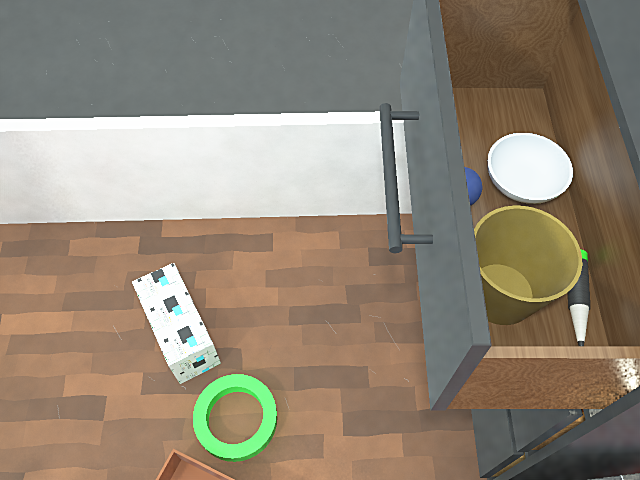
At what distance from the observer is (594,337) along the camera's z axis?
52.5 centimetres

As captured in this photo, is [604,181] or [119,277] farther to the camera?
[119,277]

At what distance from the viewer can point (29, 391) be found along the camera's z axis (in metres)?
0.841

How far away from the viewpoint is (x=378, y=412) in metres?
0.830

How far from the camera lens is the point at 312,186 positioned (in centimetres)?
92.0

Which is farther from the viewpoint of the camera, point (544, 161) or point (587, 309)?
point (544, 161)

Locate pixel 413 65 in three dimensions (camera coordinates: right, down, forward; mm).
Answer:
(90, -168, 583)

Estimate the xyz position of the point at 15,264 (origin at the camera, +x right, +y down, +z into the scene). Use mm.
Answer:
(-474, 38, 941)

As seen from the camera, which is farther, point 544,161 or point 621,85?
point 544,161

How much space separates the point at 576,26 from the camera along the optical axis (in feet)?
1.928

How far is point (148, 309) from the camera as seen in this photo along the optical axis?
32.20 inches

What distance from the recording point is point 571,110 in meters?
0.599

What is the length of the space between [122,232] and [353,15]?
1.462 meters

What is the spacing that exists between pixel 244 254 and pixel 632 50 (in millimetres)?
626

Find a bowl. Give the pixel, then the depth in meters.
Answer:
[529,168], 0.612 meters

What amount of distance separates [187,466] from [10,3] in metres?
1.995

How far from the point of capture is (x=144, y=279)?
0.841 meters

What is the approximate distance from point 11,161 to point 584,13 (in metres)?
0.737
